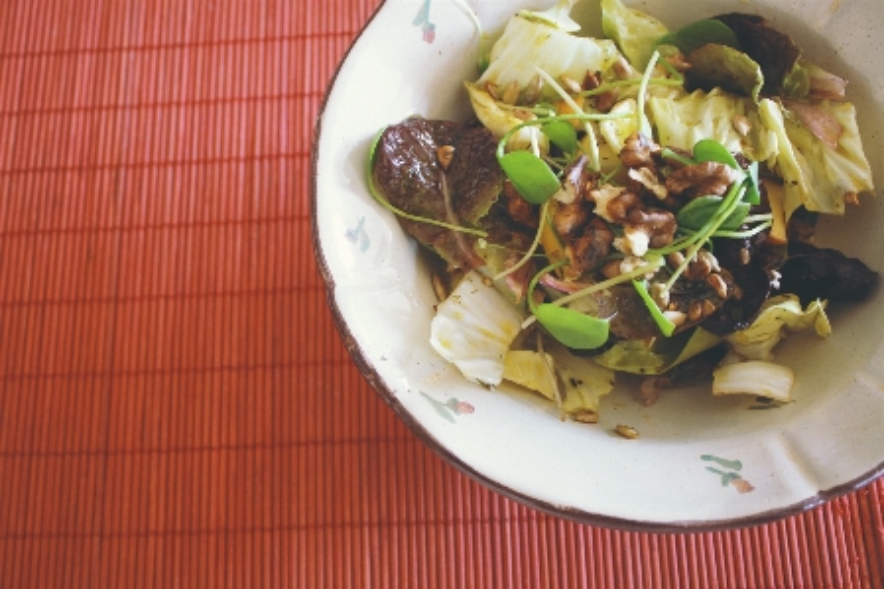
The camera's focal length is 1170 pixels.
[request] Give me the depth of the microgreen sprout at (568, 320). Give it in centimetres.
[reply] 42.9 centimetres or so.
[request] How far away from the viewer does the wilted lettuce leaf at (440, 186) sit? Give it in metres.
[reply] Somewhere near 0.462 metres.
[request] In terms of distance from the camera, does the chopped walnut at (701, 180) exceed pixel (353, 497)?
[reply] No.
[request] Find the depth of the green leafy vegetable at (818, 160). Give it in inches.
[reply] Estimated at 18.2 inches.
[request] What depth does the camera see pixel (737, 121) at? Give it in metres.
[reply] I'd say 0.465 metres.
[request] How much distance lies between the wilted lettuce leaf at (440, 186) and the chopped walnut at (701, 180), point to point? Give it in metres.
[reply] It's about 0.101 metres.
